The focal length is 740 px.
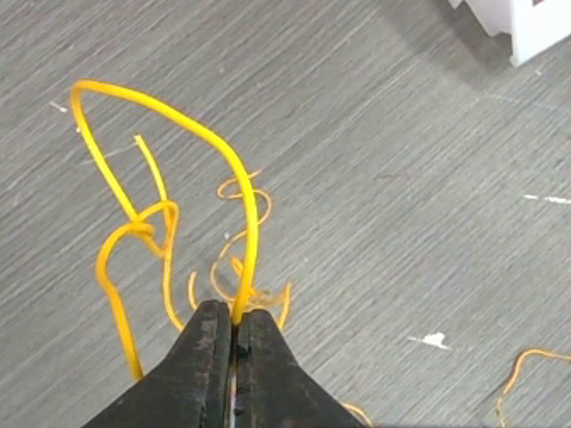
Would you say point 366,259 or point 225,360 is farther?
point 366,259

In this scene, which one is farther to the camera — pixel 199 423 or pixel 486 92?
pixel 486 92

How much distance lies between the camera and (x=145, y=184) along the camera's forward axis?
1.332 ft

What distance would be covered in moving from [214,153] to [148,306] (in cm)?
9.2

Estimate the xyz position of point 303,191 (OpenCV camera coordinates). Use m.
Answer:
(0.009, -0.013, 0.413)

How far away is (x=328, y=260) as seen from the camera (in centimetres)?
40.9

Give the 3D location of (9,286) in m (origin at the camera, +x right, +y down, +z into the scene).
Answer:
(-0.151, 0.039, 0.391)

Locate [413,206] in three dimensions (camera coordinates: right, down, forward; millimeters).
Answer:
(71, -4, 418)

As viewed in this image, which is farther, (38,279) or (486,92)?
(486,92)

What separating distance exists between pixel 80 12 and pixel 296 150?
14.7cm

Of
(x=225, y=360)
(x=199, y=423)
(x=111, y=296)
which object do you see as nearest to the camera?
(x=199, y=423)

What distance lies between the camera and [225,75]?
42.0cm

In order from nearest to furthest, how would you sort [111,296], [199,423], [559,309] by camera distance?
[199,423], [111,296], [559,309]

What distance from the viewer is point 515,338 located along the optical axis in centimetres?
41.2

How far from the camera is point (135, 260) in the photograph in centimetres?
39.9

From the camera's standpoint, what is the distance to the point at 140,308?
0.395 meters

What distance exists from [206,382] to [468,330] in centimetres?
33.2

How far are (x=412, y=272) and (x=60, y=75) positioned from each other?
0.226 meters

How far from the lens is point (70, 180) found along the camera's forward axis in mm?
402

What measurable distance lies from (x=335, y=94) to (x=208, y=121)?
0.244 feet

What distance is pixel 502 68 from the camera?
1.428ft

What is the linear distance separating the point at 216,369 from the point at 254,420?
21 millimetres

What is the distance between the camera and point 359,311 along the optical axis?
0.406m
